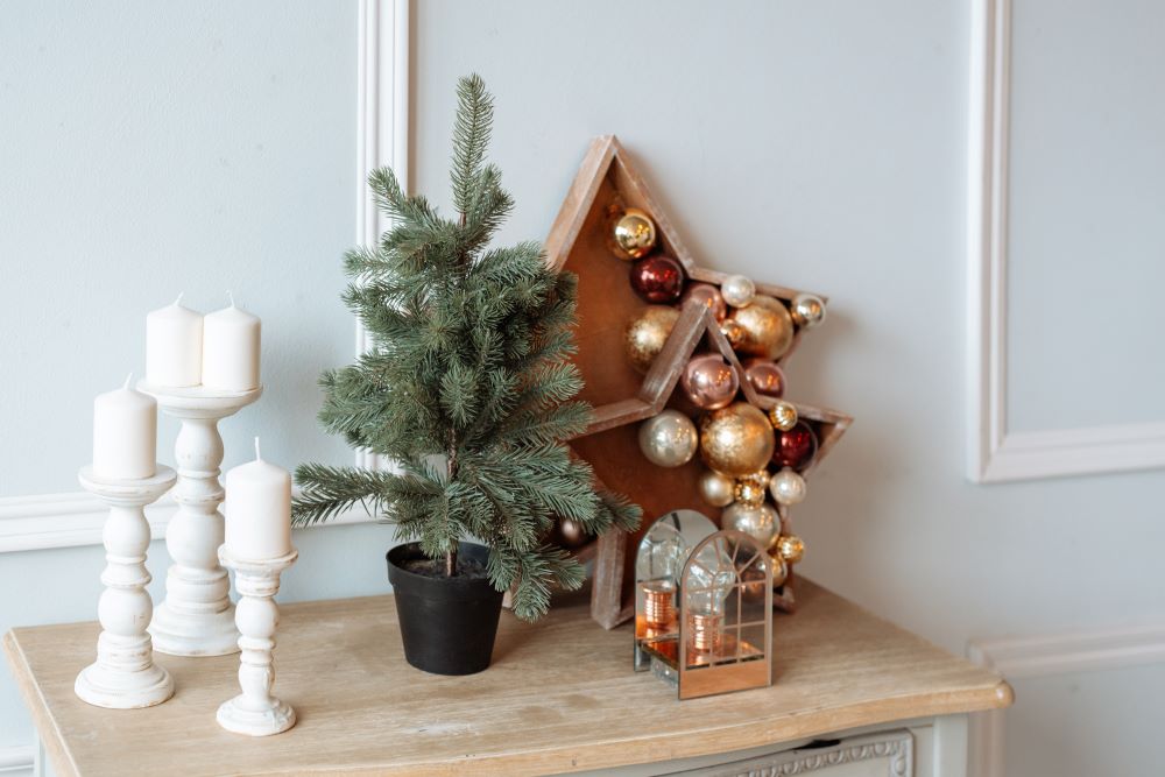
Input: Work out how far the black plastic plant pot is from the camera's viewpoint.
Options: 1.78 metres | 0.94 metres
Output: 1.78 metres
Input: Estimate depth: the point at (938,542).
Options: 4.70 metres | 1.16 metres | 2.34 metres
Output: 2.34 metres
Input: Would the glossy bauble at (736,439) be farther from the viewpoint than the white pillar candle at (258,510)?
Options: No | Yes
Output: Yes
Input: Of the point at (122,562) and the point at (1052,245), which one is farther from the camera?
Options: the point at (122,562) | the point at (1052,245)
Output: the point at (1052,245)
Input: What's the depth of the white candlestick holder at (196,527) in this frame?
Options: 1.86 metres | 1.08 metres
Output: 1.86 metres
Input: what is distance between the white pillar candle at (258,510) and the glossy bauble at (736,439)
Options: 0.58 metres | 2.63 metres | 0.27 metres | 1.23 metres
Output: 0.58 metres
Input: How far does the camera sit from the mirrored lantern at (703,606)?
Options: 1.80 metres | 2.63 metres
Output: 1.80 metres
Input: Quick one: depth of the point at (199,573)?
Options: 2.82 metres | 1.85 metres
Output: 1.85 metres
